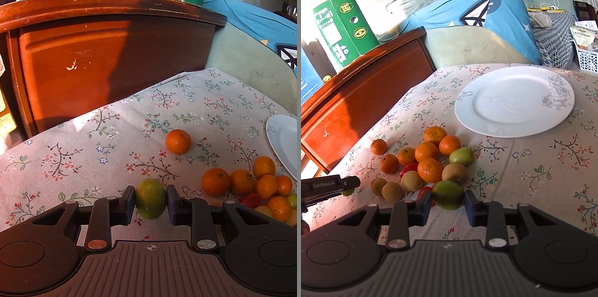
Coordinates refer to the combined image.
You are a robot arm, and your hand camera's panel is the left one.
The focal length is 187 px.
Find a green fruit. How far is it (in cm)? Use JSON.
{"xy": [150, 203], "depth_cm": 12.8}
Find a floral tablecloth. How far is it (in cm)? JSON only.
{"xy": [92, 152], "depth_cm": 21.2}
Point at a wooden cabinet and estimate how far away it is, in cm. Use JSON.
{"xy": [107, 67], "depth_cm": 25.2}
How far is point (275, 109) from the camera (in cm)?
35.8
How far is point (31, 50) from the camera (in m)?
0.16
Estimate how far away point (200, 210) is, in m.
0.09
